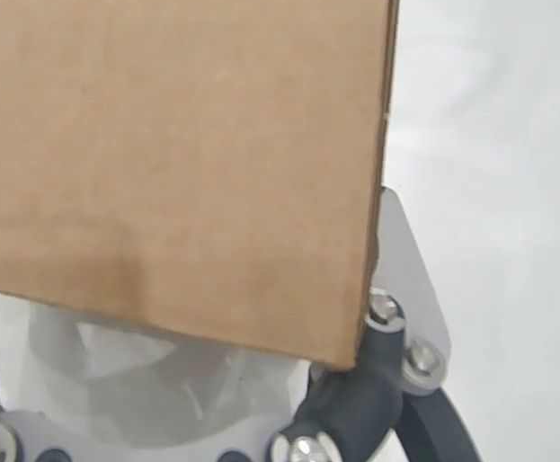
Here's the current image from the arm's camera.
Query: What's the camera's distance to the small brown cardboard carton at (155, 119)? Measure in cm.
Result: Approximately 7 cm.
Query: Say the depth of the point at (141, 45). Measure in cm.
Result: Approximately 7 cm.
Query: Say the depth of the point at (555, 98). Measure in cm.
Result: Approximately 21 cm.
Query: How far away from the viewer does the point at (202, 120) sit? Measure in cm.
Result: Approximately 8 cm.
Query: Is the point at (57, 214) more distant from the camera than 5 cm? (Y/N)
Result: Y.
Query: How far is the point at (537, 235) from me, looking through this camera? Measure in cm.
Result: Approximately 18 cm.
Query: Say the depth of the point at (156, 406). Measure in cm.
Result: Approximately 14 cm.
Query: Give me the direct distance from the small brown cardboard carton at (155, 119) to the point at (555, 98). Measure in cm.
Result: Approximately 20 cm.
